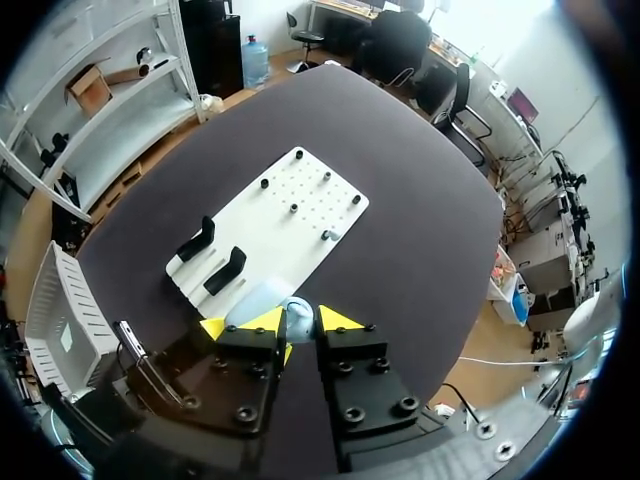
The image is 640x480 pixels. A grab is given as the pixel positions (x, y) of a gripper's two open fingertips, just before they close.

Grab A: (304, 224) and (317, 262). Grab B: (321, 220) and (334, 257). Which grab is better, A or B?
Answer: B

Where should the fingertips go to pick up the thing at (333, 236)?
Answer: [[320, 251], [337, 227]]

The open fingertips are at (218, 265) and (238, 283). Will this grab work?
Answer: Yes

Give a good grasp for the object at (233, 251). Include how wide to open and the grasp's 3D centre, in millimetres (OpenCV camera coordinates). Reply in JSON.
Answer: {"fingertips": [[217, 263], [240, 286]], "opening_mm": 44, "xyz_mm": [-103, 54, 260]}

